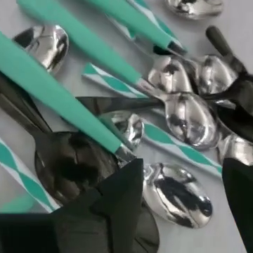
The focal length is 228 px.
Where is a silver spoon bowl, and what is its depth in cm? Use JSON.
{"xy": [176, 200], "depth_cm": 16.4}
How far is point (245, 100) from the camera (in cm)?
19.6
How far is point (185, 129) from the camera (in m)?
0.180
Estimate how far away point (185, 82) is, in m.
0.191
